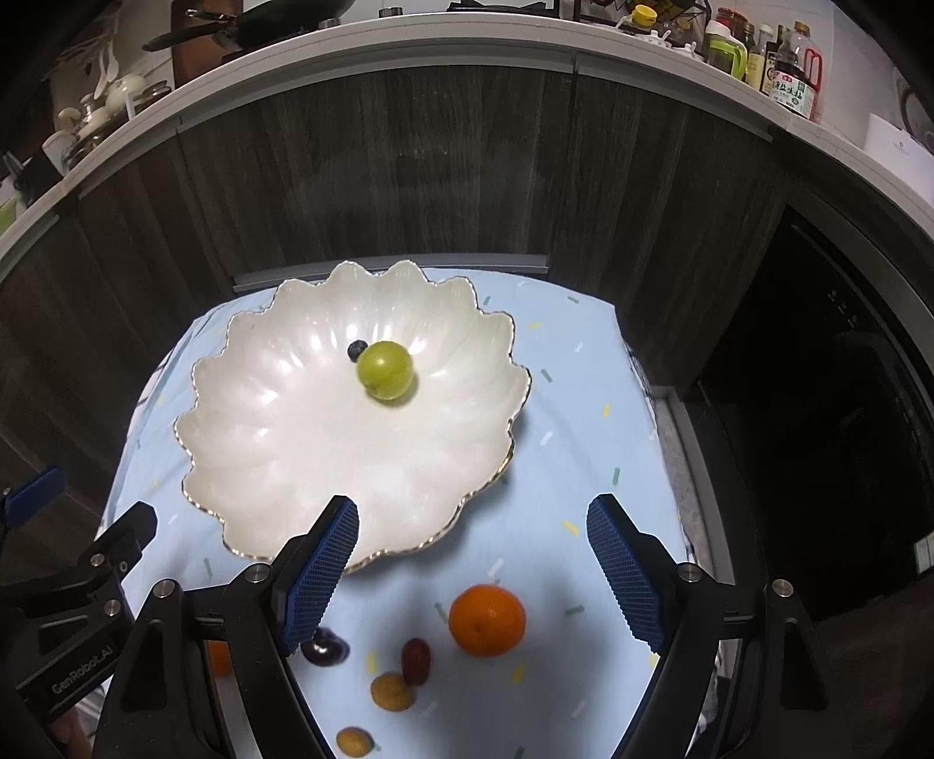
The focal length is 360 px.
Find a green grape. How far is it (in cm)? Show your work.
Position in the image: (384, 367)
Endpoints: (369, 346), (403, 393)
Size in pixels = √((403 - 369)² + (393 - 346)²) = 58 px
Real size ≈ 4.9 cm
Distance = focal length · real size / size in pixels = 360 · 4.9 / 58 = 30.4 cm
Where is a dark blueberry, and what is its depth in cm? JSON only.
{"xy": [326, 649], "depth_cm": 17.6}
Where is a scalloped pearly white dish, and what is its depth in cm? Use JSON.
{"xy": [283, 431], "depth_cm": 29.2}
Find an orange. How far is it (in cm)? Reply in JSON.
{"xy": [488, 618], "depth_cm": 18.1}
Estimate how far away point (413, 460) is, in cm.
27.9
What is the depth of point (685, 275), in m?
0.563
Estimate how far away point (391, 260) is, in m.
0.551
